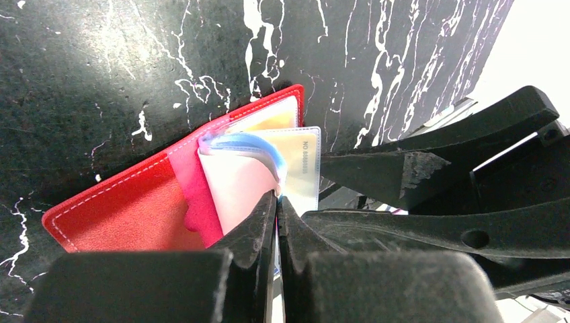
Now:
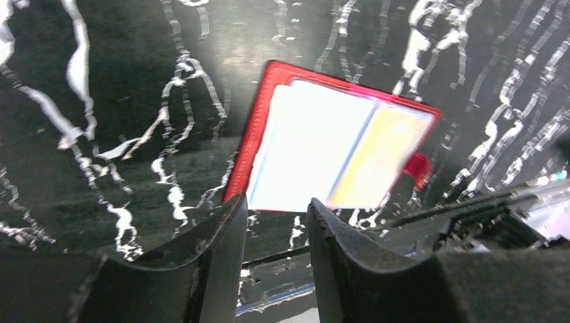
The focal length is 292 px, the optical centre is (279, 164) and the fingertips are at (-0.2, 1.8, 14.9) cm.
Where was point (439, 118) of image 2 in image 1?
[313, 86]
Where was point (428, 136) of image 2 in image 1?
[308, 110]
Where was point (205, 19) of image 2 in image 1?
out of view
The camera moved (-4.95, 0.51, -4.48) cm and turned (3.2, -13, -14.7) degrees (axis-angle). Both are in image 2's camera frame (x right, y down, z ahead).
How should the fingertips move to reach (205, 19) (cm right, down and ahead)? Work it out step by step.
Same point in image 1: out of view, so can't triangulate
Estimated depth ~ 13.4 cm
Right of the camera = (x - centre x) * depth / focal length = (205 - 279) * 13.4 / 292 = -3.4 cm
Down from the camera = (y - centre y) * depth / focal length = (19 - 164) * 13.4 / 292 = -6.7 cm
Offset = (right, down, depth) - fingertips = (-3.4, -6.7, 13.4) - (-0.2, 1.8, 14.9) = (-3.2, -8.5, -1.5) cm
Between the fingers? no
